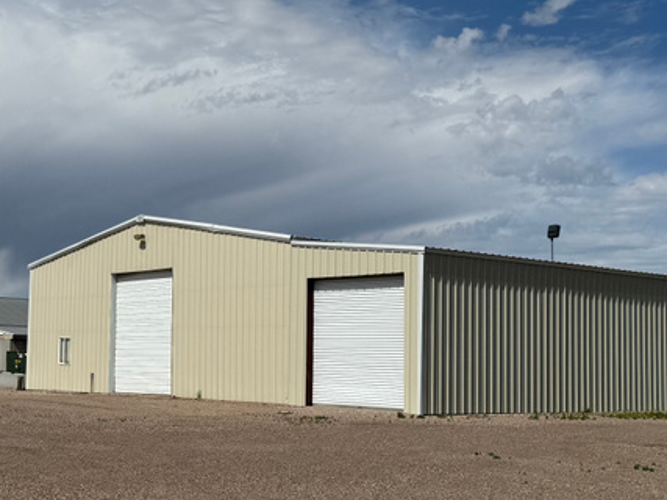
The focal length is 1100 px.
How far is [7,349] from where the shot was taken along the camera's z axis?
5673 cm

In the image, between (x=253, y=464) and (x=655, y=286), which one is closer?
(x=253, y=464)

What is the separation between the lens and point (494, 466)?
16.9m

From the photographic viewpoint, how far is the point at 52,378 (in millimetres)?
42705

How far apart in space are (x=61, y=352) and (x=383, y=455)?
26533 millimetres

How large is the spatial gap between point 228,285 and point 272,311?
2173 millimetres

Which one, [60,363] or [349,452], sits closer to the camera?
[349,452]

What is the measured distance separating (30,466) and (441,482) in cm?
596

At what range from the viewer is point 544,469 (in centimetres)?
1661

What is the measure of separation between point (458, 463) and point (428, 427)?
7.35 metres

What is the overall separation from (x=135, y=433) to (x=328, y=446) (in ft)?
14.8

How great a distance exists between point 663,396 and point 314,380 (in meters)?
12.6

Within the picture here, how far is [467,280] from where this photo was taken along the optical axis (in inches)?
1193

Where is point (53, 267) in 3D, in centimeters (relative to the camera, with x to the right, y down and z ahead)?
(-1124, 75, 4331)

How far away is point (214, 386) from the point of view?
113ft

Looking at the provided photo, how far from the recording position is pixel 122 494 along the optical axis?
13.2 metres

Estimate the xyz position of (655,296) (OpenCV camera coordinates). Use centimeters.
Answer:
(1037, 154, 3691)

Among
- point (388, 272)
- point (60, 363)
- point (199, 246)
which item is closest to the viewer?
point (388, 272)

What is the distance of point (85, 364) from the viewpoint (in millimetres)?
40551

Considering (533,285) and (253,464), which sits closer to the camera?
(253,464)

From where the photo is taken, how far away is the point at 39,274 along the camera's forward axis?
44104 millimetres

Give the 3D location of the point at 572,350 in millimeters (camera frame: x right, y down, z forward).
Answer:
(7007, 3018, 33328)

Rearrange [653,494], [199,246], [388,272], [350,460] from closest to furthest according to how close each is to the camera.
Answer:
[653,494] → [350,460] → [388,272] → [199,246]
